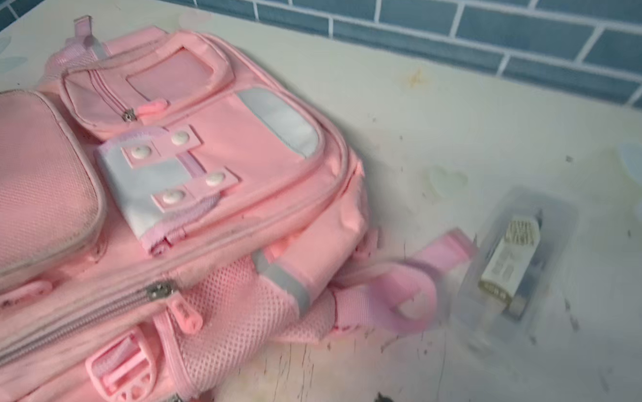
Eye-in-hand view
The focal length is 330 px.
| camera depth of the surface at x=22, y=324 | 15.2 cm |
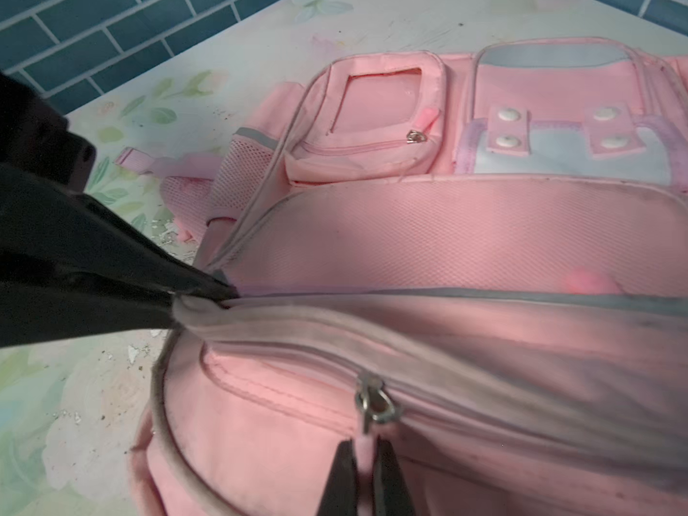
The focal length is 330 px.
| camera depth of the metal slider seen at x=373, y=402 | 9.8 cm |
